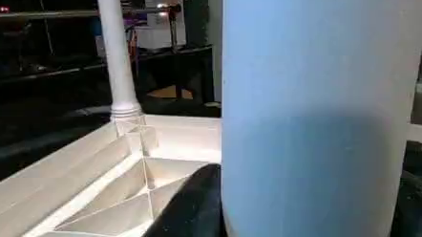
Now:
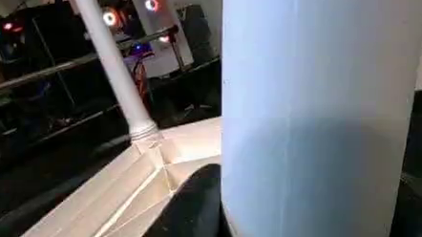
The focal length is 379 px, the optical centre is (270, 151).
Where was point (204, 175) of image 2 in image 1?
on the gripper
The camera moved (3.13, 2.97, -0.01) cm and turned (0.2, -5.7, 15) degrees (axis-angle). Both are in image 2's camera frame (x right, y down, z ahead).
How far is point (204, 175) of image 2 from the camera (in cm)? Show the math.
Same point in image 1: it moves with the camera, so can't triangulate
Estimated depth ≈ 9.4 cm
